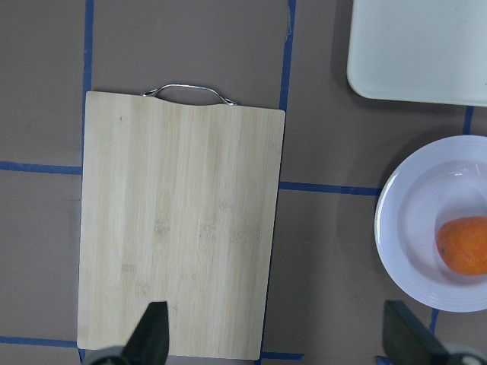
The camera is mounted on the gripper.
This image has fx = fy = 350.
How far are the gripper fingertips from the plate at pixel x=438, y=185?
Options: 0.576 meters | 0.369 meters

0.369 meters

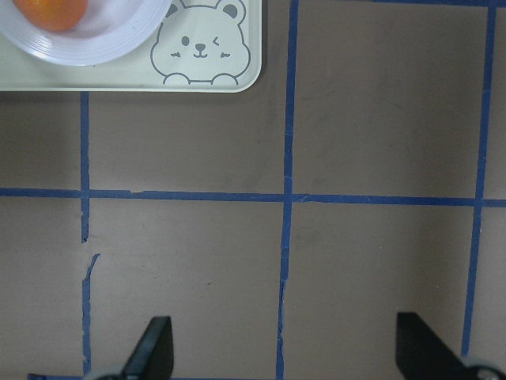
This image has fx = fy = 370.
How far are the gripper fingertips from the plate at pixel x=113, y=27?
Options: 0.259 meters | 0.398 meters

0.398 meters

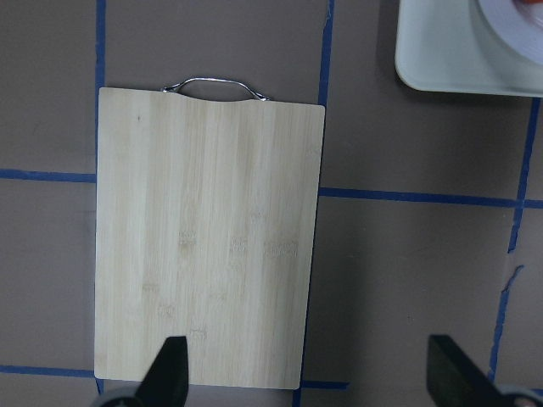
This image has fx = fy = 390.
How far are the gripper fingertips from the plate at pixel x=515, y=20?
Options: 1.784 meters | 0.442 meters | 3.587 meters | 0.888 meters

0.442 meters

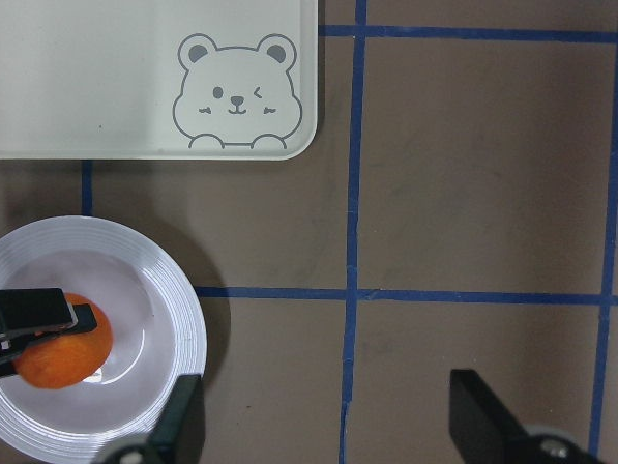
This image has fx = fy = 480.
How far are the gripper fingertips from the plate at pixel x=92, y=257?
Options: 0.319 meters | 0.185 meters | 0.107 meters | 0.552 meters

0.319 meters

